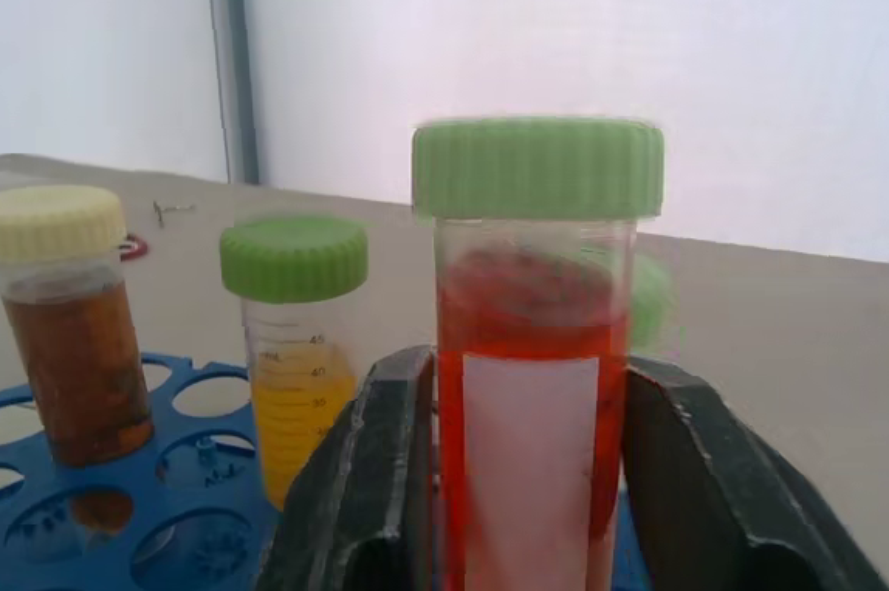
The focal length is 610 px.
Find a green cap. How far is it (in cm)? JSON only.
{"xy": [487, 169], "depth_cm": 7.2}
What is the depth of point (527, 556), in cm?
8.7
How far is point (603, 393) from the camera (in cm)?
8.3
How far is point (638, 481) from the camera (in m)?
0.087
